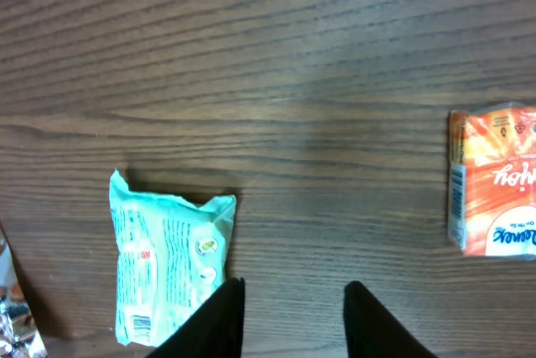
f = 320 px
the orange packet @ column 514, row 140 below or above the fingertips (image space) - above
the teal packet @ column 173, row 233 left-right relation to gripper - left
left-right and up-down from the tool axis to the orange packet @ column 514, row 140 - right 0.103 meters, up 0.024 meters
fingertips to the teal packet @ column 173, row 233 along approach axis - 0.086 meters
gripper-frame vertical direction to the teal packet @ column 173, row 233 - down
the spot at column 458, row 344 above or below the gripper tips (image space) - below
